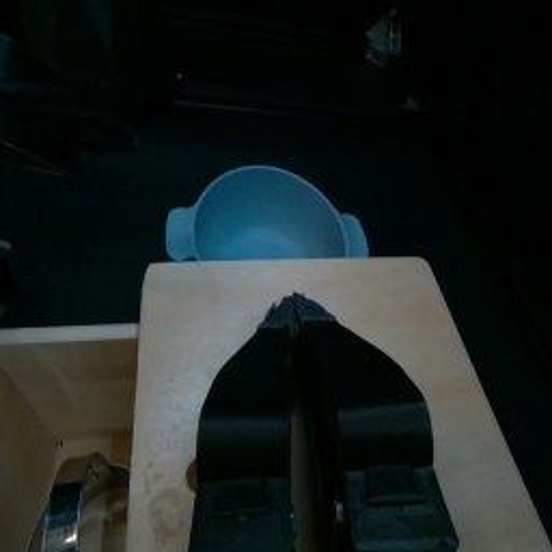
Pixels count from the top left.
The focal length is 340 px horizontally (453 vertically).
Is the spot at pixel [156, 382] less than 20 centimeters out from the lens? Yes
How far is the wooden box located at [195, 367] from me, looking through this camera? Write "skip" for anything that's not in the picture. ~10.0 centimeters
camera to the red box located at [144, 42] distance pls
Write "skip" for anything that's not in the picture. skip
